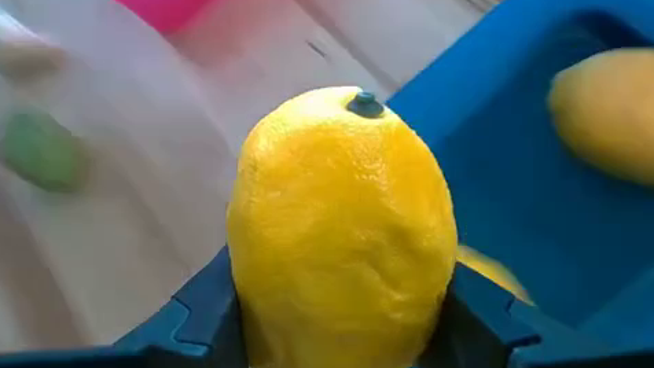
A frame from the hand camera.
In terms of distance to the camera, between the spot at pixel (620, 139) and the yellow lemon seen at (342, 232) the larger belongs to the spot at pixel (620, 139).
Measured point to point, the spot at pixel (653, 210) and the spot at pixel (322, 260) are twenty centimetres apart.
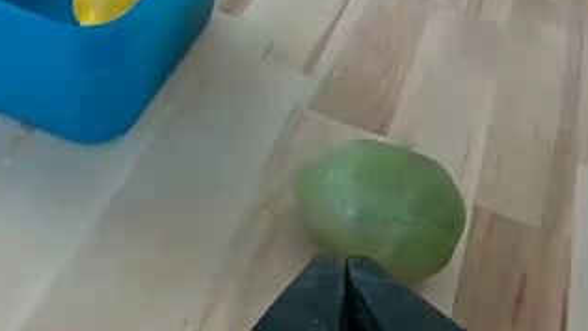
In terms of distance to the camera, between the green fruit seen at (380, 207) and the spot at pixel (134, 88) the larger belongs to the spot at pixel (134, 88).
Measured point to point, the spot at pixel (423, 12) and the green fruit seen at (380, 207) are eighteen centimetres apart.
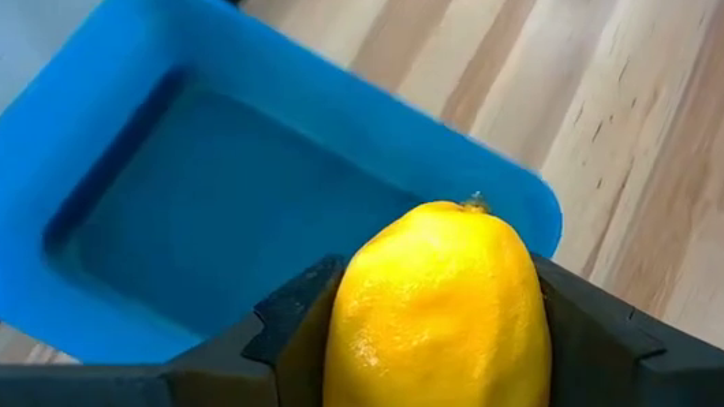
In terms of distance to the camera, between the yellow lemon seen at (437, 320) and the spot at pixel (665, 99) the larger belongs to the spot at pixel (665, 99).
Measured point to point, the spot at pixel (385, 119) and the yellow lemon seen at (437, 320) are twelve centimetres apart.
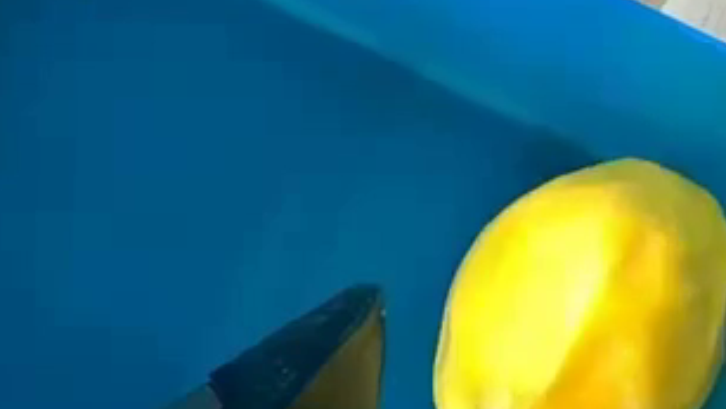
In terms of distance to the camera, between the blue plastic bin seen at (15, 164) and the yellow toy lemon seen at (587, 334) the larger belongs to the blue plastic bin.
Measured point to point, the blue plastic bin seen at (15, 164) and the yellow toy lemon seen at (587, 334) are twelve centimetres apart.
